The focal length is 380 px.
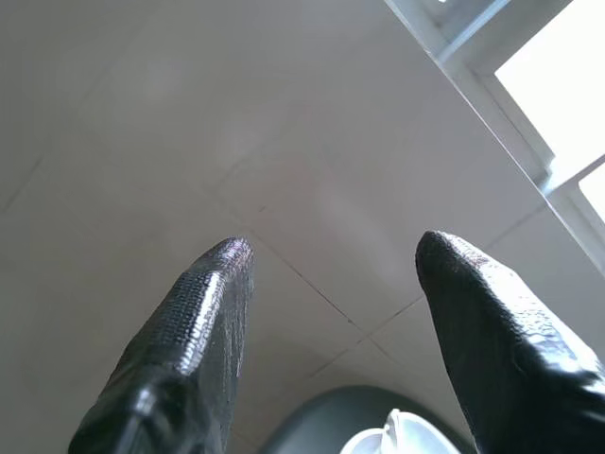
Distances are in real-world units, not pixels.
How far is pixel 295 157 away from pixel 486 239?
0.699ft

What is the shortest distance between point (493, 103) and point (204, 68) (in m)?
0.305

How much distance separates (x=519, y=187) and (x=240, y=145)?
275mm

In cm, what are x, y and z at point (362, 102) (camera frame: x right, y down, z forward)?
(5.3, -10.9, 35.2)

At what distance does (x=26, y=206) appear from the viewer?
0.416m

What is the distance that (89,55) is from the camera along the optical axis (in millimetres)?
351

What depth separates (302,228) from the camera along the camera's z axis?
0.403 metres

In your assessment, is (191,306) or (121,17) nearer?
(191,306)

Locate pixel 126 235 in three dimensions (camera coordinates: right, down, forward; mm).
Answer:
(-196, 16, 419)

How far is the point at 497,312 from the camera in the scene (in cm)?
6.4

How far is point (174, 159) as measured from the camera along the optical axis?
0.383 meters

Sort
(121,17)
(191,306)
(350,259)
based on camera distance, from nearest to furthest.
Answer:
(191,306)
(121,17)
(350,259)

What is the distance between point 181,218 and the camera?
0.407 m

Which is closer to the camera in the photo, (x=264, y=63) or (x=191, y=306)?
(x=191, y=306)

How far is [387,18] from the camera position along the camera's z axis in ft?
1.065

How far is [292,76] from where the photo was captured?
34.7cm

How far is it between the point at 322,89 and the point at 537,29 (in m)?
0.224

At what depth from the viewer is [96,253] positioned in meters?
0.430

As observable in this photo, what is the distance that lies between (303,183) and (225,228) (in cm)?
9.8

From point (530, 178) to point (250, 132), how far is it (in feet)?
0.964

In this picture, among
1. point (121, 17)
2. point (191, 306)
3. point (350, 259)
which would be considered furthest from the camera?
point (350, 259)

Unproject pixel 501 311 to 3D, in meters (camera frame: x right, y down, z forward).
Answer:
(0.033, 0.015, 0.064)

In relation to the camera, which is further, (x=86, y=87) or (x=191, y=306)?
(x=86, y=87)
